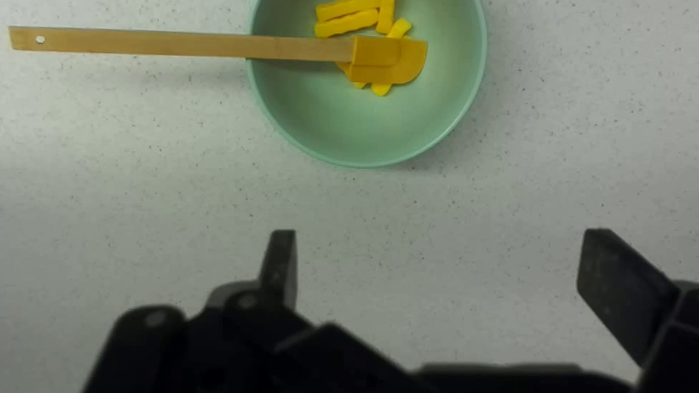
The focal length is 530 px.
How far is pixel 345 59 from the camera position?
0.402 metres

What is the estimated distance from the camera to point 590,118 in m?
0.468

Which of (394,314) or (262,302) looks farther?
(394,314)

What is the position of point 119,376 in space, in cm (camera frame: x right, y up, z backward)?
(-4.0, -3.2, -9.2)

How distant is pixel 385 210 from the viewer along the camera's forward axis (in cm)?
50.7

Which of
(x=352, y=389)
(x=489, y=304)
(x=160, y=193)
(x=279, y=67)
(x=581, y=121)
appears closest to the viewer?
(x=352, y=389)

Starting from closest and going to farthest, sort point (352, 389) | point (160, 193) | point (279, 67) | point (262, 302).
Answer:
point (352, 389) → point (262, 302) → point (279, 67) → point (160, 193)

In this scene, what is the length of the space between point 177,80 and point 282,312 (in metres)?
0.391

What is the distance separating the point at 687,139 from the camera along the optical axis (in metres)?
0.476

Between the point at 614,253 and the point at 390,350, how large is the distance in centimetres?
45.7

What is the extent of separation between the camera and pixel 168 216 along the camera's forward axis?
0.512 m

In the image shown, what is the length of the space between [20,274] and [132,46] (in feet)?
1.131

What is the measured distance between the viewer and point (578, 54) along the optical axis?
44.6cm

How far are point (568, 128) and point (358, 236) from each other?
21.6 cm

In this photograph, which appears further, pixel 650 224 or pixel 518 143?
pixel 650 224

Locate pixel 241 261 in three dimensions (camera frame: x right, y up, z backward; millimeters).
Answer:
(-109, -66, -532)

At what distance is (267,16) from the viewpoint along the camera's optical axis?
384mm

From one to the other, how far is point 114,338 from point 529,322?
0.521 m

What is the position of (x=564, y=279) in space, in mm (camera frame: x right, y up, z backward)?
(214, -83, -536)

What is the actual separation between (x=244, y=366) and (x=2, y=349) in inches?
23.73

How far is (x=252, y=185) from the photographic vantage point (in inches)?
19.60

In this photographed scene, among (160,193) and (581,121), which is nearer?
(581,121)

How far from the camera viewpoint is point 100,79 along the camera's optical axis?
45.7 centimetres
